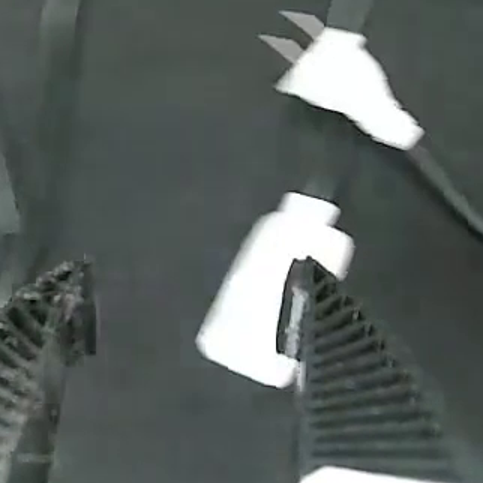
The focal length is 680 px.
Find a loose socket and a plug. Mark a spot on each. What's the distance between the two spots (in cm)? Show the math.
Loose socket: at (269, 291), depth ~ 19.9 cm
Plug: at (344, 81), depth ~ 21.2 cm
Difference across the image ~ 6.8 cm
Depth difference = 21.2 - 19.9 = 1.3 cm
Distance = sqrt(difference across the image**2 + depth difference**2) = sqrt(6.8**2 + 1.3**2) = 6.9 cm
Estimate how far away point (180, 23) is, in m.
0.226
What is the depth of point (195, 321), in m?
0.220
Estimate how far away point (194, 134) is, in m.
0.224
